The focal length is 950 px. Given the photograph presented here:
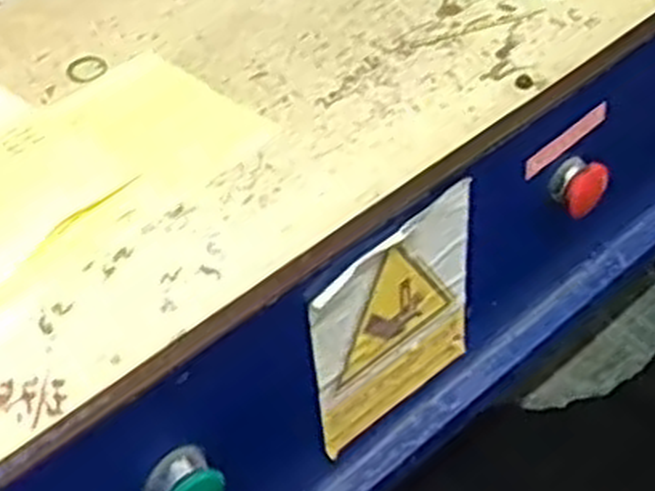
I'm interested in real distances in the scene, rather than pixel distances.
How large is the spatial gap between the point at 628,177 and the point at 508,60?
6.15 inches

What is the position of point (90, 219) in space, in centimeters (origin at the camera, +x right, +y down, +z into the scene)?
(-14.1, -1.6, 56.4)

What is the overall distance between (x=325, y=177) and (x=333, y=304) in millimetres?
86

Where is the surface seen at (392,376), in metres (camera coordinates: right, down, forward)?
(0.042, 0.084, 0.642)

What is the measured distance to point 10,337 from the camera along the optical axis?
20.29 inches

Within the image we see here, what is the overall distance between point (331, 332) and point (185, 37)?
26.9cm

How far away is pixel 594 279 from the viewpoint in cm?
76.3

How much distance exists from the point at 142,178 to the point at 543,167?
0.27 m

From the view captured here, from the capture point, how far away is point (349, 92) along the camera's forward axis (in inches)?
25.28

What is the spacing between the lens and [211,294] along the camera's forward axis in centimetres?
53.1

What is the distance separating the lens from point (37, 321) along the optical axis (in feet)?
1.71

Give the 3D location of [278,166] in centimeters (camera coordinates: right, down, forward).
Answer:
(-3.1, -5.1, 59.5)

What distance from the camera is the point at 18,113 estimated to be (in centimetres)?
63.6

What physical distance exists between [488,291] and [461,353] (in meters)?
0.05

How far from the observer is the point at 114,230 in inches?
22.11

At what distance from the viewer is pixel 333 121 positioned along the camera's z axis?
62.2 centimetres

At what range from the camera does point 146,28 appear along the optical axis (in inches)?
28.16
